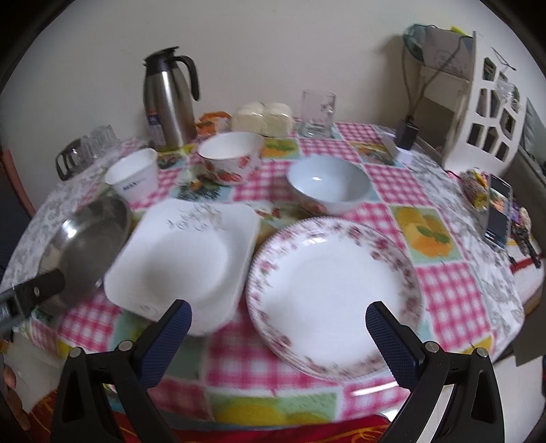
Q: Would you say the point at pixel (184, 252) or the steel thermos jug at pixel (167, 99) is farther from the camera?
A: the steel thermos jug
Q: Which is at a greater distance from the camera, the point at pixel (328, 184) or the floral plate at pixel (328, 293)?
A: the point at pixel (328, 184)
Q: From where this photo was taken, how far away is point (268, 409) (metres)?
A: around 0.135 metres
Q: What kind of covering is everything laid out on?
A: A patterned, checked and floral tablecloth
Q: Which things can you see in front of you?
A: Plates, bowls, a thermos jug, a glass, a chair
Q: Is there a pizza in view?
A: No, there isn't
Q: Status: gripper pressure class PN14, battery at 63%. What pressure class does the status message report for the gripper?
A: The gripper's pressure class is PN14.
